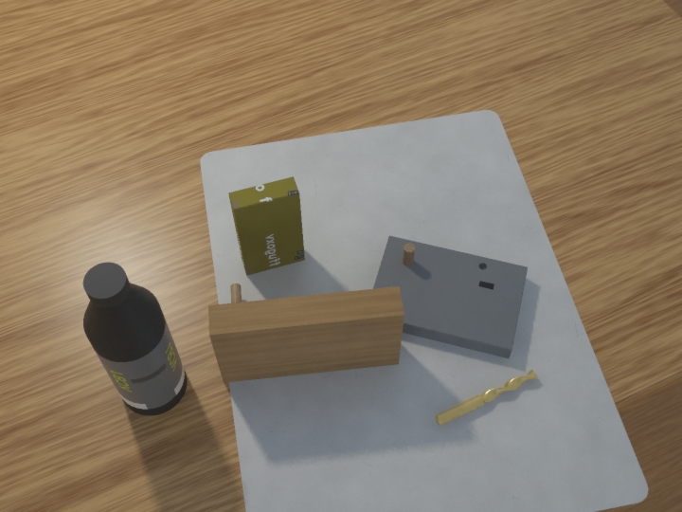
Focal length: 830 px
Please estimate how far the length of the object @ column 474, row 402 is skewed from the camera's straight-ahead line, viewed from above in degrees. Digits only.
64

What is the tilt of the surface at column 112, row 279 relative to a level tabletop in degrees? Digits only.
0

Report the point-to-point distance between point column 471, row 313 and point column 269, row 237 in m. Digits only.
0.194

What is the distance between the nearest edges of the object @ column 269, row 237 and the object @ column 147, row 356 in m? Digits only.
0.105

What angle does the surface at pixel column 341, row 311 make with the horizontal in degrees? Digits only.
0

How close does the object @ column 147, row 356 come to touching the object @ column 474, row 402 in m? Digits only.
0.217

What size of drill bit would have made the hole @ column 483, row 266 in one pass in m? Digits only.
0.008

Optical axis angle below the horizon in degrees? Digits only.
57

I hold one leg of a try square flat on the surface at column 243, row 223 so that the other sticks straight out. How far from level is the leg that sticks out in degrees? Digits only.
0

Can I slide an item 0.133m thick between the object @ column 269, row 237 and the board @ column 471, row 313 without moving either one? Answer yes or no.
no

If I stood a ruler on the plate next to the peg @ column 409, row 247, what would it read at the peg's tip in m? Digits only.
0.024

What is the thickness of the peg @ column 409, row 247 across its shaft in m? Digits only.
0.010

